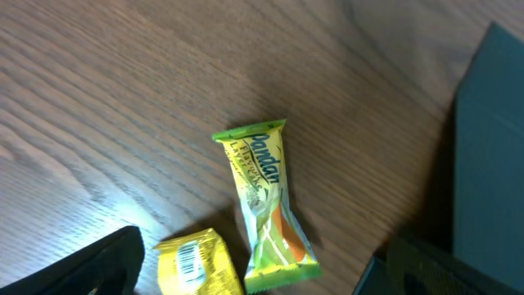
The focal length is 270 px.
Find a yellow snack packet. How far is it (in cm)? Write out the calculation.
Position in the image: (197, 273)
Endpoints: (158, 280), (230, 259)
Size in pixels = sqrt((230 - 158)^2 + (280 - 259)^2) = 75 px
True size: about 5.1 cm
Distance from the camera = focal length * true size / size in pixels = 270 * 5.1 / 75 = 18.4 cm
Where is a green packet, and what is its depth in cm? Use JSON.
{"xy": [282, 265], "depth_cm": 18.8}
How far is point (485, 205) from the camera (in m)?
0.240
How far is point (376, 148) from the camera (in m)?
0.229
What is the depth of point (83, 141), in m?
0.198
